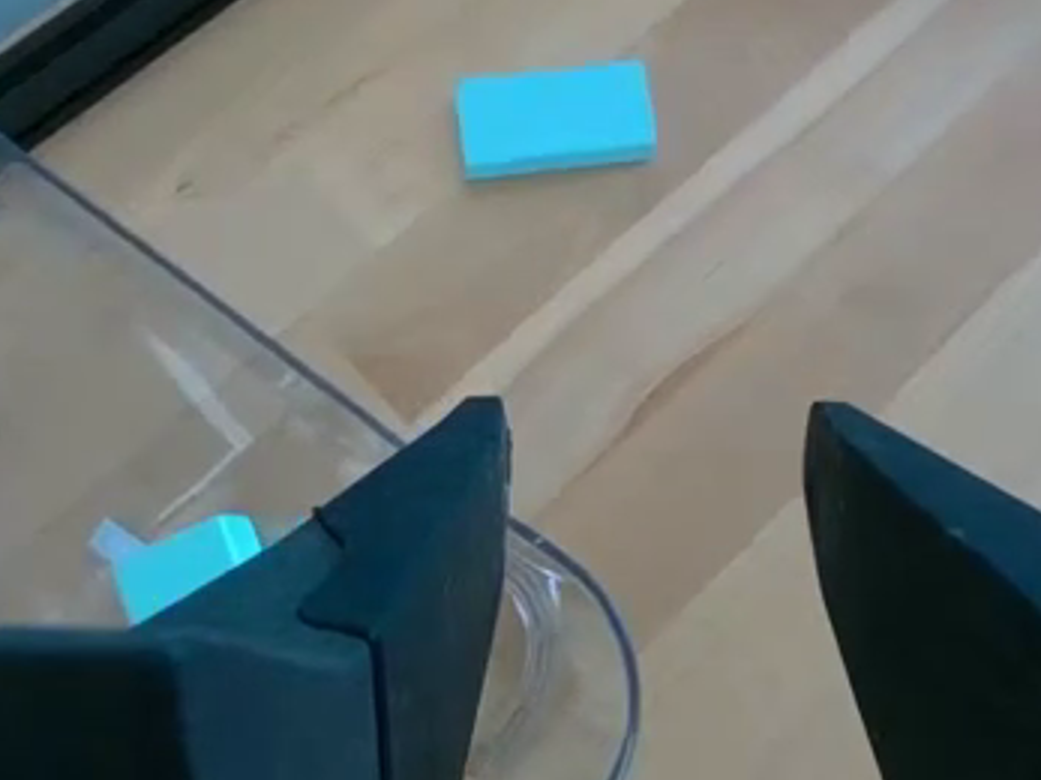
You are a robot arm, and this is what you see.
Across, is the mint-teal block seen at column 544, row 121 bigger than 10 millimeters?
yes

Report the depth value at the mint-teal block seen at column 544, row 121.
12.2 inches

